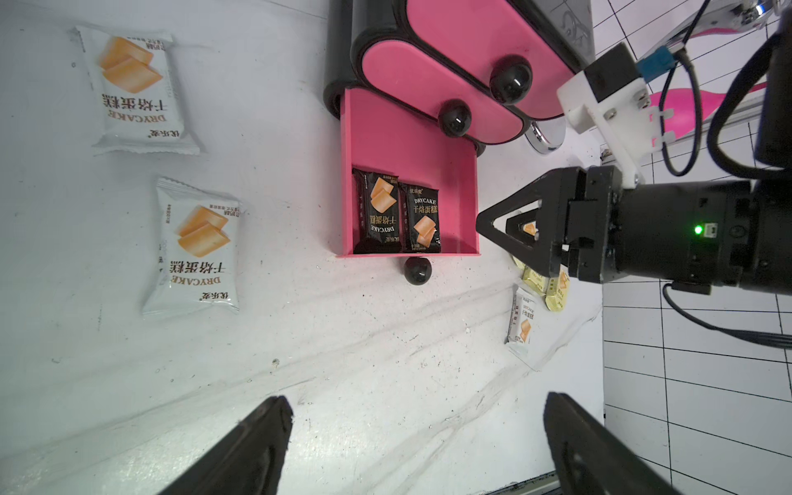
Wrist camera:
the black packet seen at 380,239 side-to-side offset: 2.4 cm left
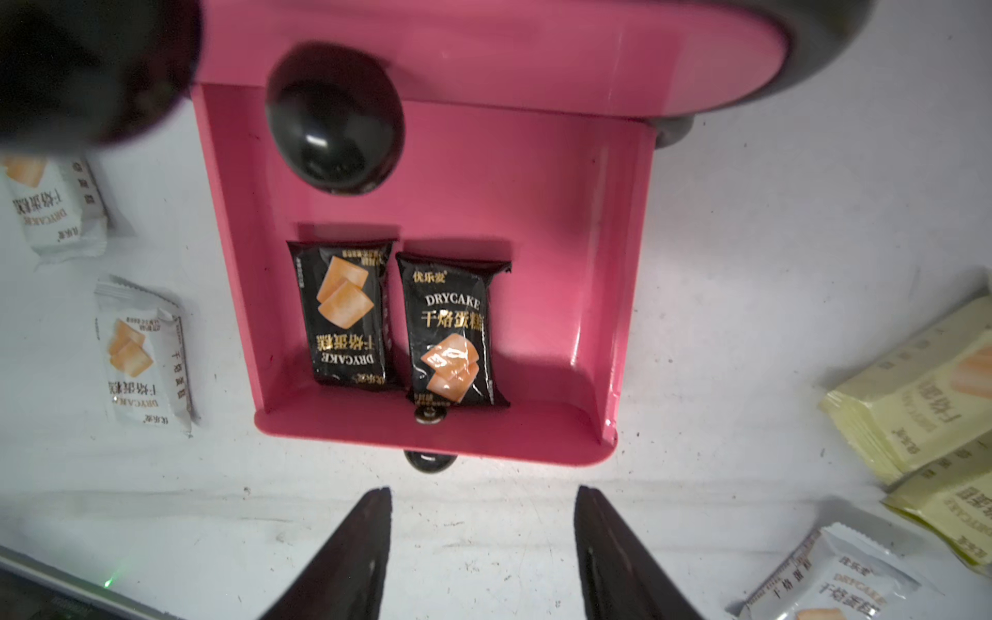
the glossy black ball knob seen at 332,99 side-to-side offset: 3.6 cm left
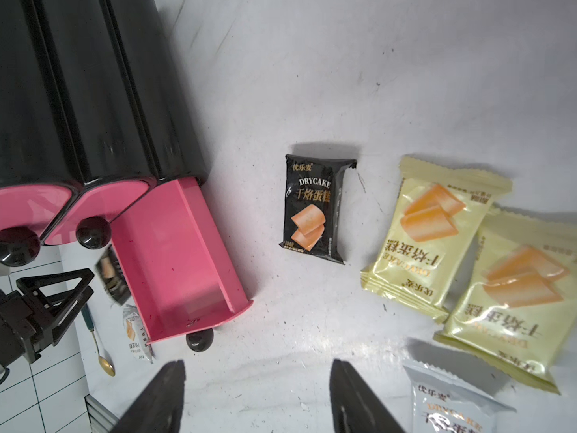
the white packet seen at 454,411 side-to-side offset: 12.6 cm right
